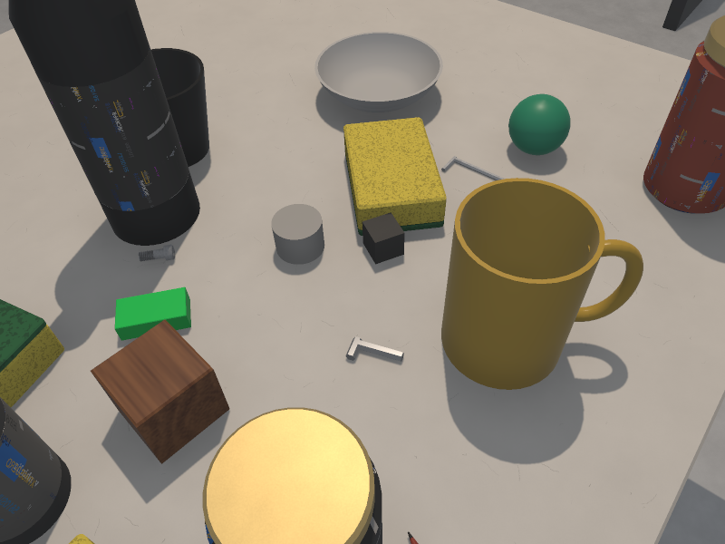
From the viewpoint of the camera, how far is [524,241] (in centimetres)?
41.3

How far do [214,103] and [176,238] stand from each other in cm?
19.3

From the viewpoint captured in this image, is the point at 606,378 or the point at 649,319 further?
the point at 649,319

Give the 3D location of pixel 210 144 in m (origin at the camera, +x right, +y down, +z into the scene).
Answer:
(-0.147, -0.123, 0.588)

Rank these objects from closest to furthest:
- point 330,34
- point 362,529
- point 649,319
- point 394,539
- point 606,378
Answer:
1. point 362,529
2. point 394,539
3. point 606,378
4. point 649,319
5. point 330,34

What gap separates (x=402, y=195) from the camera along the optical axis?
1.593ft

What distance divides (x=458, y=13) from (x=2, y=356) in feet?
2.023

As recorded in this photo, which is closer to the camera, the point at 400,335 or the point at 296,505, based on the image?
the point at 296,505

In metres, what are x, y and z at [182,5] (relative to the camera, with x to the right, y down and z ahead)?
(-0.229, -0.338, 0.773)

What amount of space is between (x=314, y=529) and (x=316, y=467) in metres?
0.025

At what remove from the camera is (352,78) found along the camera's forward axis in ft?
2.121

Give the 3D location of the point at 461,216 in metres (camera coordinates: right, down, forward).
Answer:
(0.059, -0.033, 0.363)

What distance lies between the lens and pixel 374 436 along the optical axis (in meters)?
0.390

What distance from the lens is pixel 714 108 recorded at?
1.429 feet

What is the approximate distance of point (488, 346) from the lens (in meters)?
0.377

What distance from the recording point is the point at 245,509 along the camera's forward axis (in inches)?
9.66

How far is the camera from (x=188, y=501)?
366mm

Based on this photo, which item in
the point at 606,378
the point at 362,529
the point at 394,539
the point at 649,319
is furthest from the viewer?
the point at 649,319

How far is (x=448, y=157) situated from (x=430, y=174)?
0.074 meters

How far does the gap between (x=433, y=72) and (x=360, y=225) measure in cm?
21.8

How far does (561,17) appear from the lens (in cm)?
198.6

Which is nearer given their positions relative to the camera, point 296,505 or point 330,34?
point 296,505

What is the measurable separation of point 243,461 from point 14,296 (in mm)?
314
